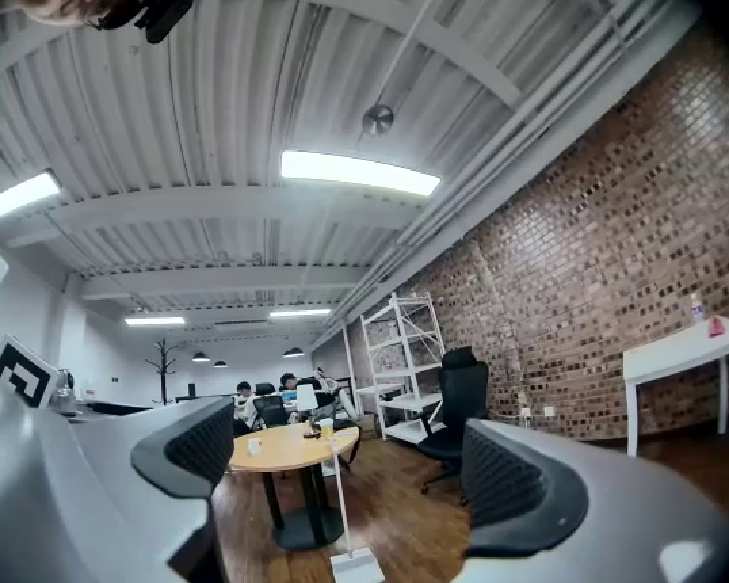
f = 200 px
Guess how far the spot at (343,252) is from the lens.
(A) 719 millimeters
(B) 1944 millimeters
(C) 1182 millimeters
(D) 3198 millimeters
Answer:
D
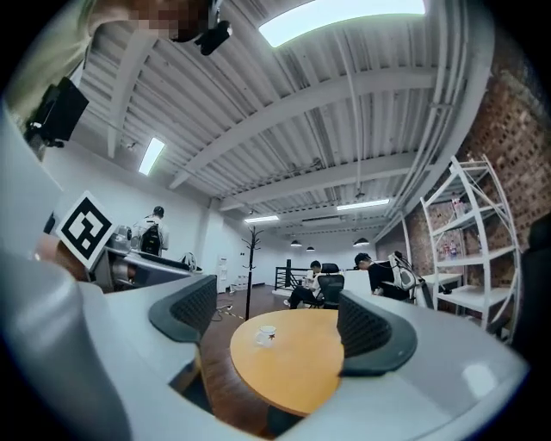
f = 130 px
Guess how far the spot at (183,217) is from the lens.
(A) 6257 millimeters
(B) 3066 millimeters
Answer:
B
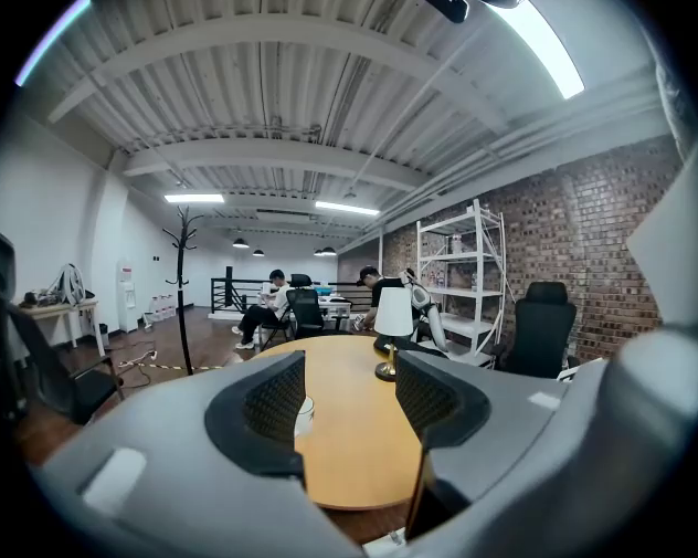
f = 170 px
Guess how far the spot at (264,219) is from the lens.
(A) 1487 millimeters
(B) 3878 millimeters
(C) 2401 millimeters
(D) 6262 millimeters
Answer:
B
